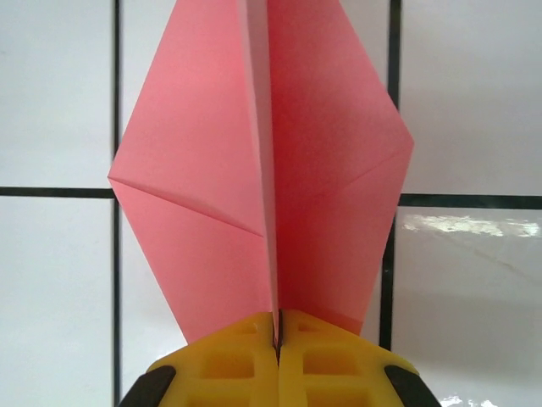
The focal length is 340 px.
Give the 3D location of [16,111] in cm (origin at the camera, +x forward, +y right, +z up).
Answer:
(13.8, -10.6, 4.0)

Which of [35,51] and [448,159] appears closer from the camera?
[448,159]

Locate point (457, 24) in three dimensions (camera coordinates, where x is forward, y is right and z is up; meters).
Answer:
(0.099, 0.056, 0.055)

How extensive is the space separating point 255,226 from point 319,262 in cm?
2.2

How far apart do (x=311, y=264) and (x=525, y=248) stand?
0.207ft

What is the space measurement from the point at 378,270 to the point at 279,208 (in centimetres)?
3.9

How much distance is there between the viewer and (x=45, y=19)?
13.3 cm

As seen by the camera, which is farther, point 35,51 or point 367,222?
point 35,51

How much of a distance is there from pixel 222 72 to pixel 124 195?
4.7 centimetres

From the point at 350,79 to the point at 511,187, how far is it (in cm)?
5.7

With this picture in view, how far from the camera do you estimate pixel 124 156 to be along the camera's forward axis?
100 mm

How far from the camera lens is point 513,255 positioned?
98mm

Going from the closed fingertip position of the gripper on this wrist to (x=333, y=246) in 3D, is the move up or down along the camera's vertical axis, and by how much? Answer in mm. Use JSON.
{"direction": "up", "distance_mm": 23}

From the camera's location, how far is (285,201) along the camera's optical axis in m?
0.097

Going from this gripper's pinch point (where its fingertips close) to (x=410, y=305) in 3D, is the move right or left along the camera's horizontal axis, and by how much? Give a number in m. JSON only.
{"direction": "right", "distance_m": 0.042}

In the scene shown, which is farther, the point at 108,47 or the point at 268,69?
the point at 108,47

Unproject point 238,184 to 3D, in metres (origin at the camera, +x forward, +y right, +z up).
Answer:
(0.098, -0.009, 0.007)

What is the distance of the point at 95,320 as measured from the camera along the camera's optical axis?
13.3cm

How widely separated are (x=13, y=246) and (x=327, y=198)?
0.135m

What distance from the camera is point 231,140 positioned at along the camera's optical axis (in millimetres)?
98

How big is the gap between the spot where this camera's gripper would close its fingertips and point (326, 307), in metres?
0.018

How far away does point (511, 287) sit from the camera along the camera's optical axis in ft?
0.323

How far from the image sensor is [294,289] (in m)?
0.100

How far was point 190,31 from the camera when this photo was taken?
9.8 cm

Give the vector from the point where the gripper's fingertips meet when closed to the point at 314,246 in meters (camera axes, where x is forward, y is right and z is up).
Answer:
(0.005, 0.011, 0.023)
